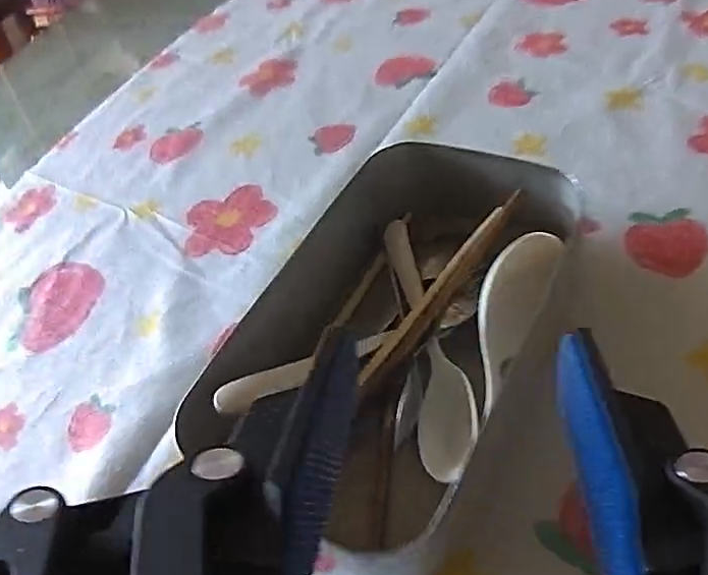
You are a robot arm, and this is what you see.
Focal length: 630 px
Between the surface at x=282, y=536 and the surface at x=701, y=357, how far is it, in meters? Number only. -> 0.260
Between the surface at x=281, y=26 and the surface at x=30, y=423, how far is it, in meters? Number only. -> 0.455
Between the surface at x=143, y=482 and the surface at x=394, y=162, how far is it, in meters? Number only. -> 0.221
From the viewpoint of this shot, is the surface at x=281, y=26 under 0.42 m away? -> No.
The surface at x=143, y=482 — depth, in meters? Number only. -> 0.304
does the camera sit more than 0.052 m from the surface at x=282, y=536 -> Yes.
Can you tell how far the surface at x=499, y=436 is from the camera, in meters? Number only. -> 0.246
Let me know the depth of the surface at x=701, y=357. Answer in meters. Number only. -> 0.270
